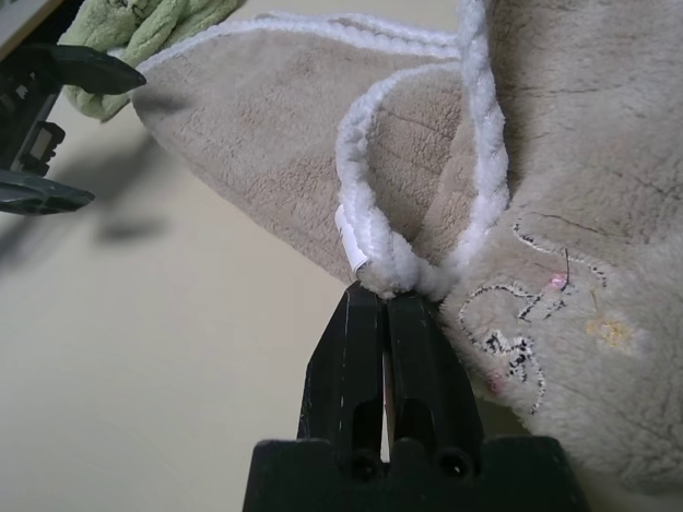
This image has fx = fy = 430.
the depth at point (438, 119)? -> Roughly 161 mm.
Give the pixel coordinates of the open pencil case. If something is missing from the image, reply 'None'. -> None
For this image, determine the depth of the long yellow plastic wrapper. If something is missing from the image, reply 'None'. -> None
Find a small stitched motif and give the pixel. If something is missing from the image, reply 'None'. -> (514, 346)
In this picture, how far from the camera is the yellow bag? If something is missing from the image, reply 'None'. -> None
